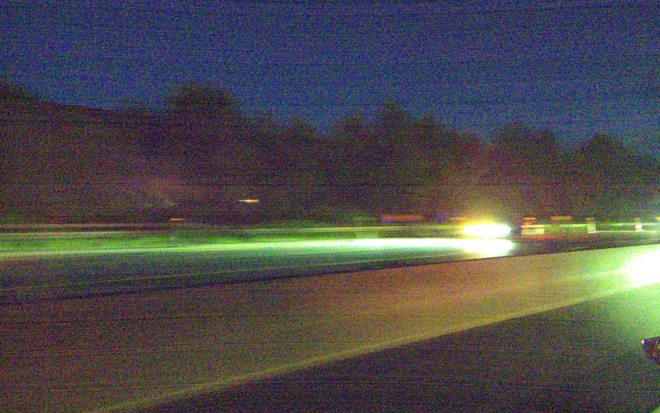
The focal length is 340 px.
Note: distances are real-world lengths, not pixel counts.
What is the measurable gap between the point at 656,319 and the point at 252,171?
83.4 feet

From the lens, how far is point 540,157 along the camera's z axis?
5219 centimetres

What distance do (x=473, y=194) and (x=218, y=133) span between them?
2698cm

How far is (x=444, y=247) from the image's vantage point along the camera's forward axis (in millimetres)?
15585

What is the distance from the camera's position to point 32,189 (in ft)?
65.2

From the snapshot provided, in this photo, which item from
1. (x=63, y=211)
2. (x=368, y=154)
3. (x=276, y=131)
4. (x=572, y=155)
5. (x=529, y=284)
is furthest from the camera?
(x=572, y=155)

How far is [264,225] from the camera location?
23.2 metres

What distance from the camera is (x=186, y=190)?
24299 millimetres

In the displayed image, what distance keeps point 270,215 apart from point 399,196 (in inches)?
595

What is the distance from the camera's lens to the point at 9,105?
22.6 metres

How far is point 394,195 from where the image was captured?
33.7 m

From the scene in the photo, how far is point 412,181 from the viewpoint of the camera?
36820 millimetres

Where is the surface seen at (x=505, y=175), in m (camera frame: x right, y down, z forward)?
(23.83, -4.00, 46.00)

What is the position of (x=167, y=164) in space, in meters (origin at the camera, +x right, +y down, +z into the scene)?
(-11.86, -2.91, 24.95)

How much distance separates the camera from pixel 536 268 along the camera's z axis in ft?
18.0

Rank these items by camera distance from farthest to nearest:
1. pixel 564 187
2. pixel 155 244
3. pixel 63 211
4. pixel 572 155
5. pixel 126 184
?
pixel 572 155
pixel 564 187
pixel 126 184
pixel 63 211
pixel 155 244

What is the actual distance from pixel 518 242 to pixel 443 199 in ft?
60.2

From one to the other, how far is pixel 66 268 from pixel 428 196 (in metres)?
34.3

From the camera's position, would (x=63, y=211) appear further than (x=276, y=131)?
No

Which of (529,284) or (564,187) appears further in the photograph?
(564,187)

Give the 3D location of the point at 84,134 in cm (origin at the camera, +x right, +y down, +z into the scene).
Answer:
(-1646, -465, 2289)

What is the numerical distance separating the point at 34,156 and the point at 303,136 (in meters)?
21.3

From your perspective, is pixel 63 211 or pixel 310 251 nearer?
pixel 310 251
